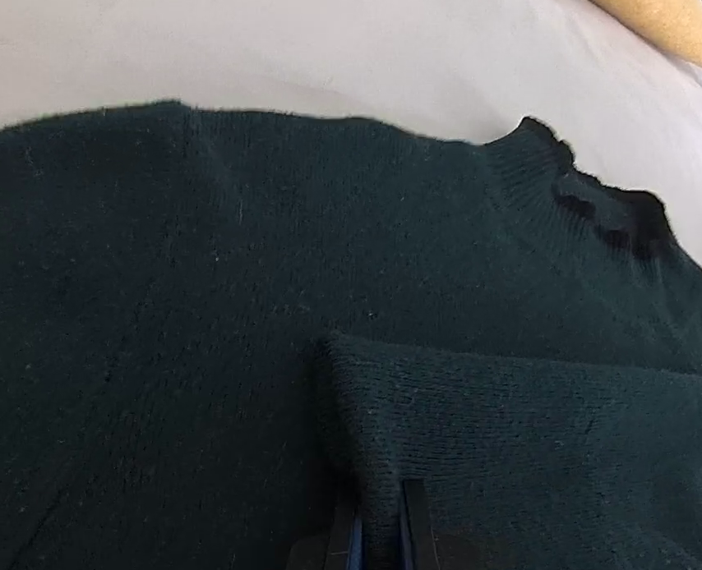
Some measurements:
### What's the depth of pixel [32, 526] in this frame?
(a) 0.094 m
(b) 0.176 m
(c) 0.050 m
a

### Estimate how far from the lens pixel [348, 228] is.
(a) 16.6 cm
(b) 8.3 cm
a

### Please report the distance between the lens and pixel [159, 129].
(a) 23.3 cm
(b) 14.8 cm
b

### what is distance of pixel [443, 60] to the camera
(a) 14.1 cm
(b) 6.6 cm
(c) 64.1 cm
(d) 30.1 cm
d

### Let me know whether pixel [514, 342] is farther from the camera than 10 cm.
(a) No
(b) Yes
b

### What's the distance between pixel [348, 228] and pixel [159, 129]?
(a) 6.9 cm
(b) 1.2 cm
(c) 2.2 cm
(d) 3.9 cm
a

